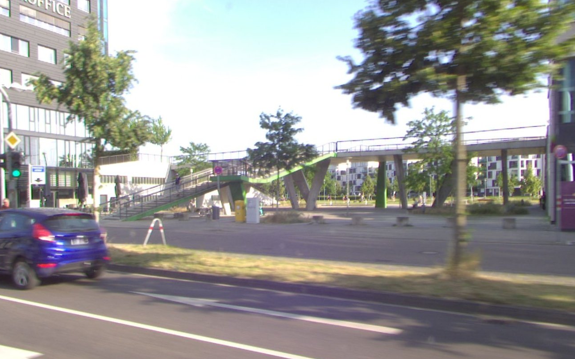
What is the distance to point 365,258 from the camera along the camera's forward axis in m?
13.0

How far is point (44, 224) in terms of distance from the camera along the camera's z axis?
763 centimetres

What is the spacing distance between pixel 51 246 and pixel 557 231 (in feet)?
64.5

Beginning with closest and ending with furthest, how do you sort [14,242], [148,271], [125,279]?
[14,242] → [125,279] → [148,271]

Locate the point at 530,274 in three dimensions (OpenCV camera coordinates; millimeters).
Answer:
(5460, 2071, 10055)

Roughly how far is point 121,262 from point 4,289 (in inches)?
81.1

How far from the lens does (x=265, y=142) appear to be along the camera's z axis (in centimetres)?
2987

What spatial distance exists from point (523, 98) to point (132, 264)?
8.76 metres

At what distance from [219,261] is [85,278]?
2910 millimetres

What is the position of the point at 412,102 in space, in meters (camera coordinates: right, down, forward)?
(2.57, -1.53, 9.31)

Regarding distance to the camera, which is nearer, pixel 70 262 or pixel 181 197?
pixel 70 262

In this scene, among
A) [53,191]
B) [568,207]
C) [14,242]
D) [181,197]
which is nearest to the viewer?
[14,242]

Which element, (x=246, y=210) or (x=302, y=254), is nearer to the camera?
(x=302, y=254)

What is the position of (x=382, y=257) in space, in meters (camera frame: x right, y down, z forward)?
(2.83, 2.25, 13.12)

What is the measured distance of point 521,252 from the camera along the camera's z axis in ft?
45.1

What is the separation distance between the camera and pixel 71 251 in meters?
7.47

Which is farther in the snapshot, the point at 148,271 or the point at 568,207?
the point at 568,207

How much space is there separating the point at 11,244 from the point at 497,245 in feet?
47.3

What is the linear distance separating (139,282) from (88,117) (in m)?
6.44

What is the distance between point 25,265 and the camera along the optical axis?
25.2ft

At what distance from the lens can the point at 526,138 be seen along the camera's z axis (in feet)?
159

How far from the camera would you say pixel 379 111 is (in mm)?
9383

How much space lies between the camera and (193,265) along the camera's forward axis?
31.0 ft
